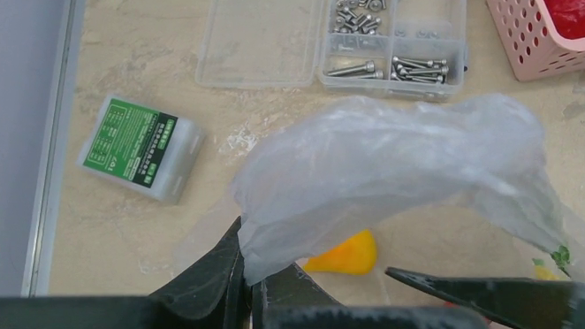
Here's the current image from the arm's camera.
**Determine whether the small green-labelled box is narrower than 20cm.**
yes

